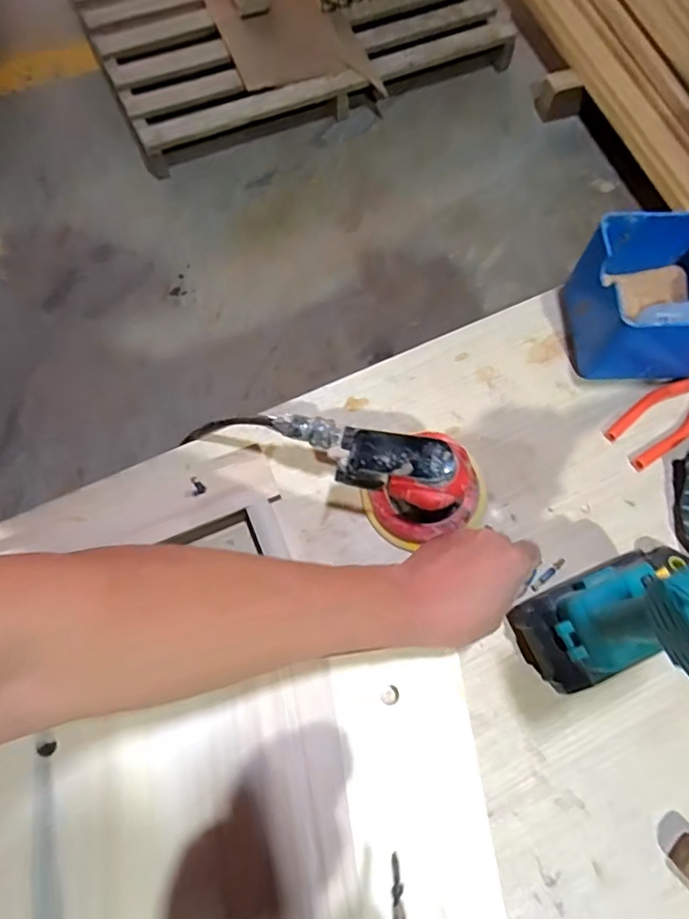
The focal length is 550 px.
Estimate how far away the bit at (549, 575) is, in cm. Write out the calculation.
Edge pixels: (531, 590), (563, 558)
True span: about 4.1 cm
Apparent span = sqrt((563 - 531)^2 + (590 - 558)^2) = 45 px
Depth = focal length * true span / apparent span = 550 * 4.1 / 45 = 50.1 cm
